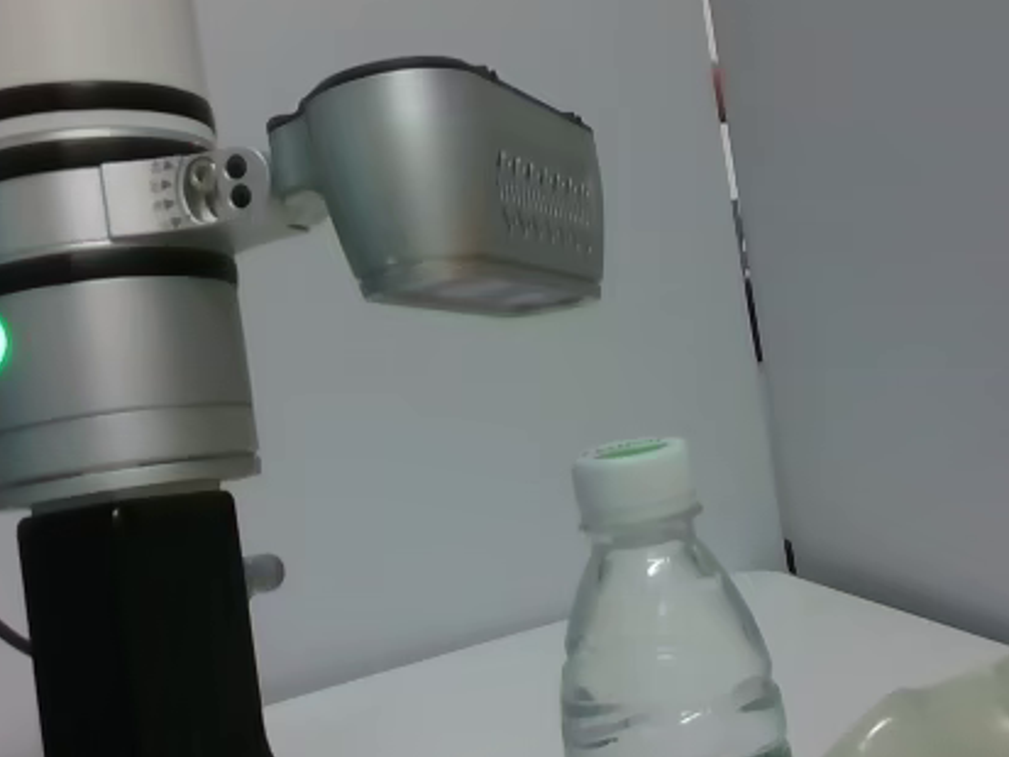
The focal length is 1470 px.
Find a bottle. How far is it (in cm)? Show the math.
Pixel: (673, 711)
Edge pixels: (564, 729), (777, 694)
Size in the image = √((777 - 564)² + (729 - 694)²) = 216 px
True size ≈ 5.6 cm
Depth = focal length × true size / size in the image = 1470 × 5.6 / 216 = 38.1 cm
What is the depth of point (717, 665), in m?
0.377
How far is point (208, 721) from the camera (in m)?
0.322
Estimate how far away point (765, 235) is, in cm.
87.0
